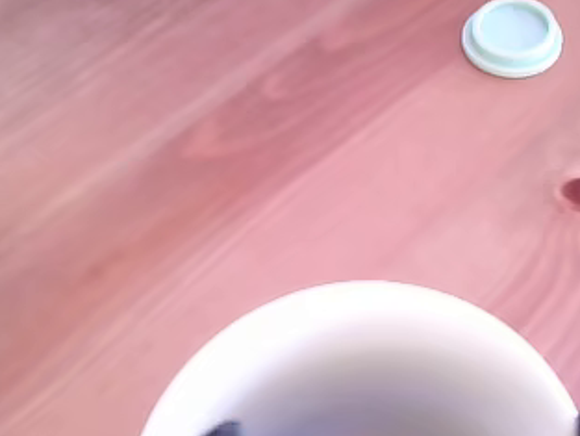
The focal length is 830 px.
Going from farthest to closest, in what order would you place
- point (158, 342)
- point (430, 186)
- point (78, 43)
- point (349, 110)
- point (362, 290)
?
point (78, 43) > point (349, 110) > point (430, 186) > point (158, 342) > point (362, 290)

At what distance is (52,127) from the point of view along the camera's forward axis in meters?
0.312

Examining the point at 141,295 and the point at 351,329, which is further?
the point at 141,295

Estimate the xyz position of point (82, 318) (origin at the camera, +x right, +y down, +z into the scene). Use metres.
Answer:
(-0.063, 0.031, 0.264)

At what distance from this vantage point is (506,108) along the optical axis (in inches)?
11.64

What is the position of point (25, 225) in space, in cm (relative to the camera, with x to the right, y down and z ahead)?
(-8.7, 0.3, 28.7)

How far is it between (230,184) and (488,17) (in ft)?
0.392

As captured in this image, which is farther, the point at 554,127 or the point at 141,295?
the point at 554,127

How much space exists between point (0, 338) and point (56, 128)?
0.084m

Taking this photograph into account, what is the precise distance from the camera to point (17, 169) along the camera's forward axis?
302 mm

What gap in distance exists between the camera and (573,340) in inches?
9.48

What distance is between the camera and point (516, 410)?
154mm

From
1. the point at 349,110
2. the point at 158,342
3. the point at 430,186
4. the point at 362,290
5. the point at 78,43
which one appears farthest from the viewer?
the point at 78,43

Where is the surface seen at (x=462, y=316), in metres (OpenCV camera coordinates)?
(0.034, 0.019, 0.161)

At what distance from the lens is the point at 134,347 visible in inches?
10.06

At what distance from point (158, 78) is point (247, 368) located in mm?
180

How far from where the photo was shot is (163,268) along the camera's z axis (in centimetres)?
27.1

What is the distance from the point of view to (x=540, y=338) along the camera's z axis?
0.242m

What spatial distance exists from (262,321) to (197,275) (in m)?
0.106

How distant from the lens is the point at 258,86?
314 millimetres

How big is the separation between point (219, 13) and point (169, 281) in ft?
0.403

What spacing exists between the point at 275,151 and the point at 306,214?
30 millimetres

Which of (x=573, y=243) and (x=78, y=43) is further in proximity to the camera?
(x=78, y=43)
